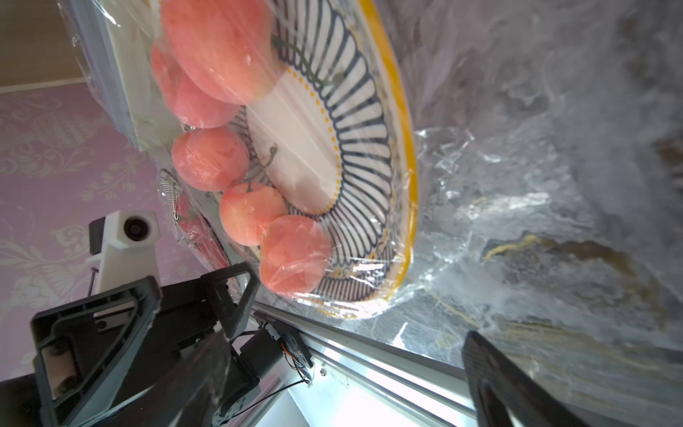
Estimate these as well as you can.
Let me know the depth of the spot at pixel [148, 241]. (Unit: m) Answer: 0.226
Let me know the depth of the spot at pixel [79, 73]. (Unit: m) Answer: 0.429
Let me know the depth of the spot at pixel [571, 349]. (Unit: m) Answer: 0.099
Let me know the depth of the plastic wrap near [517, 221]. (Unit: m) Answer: 0.092
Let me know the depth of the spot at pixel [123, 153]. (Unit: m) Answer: 0.604
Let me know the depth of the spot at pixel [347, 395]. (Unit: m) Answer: 0.341
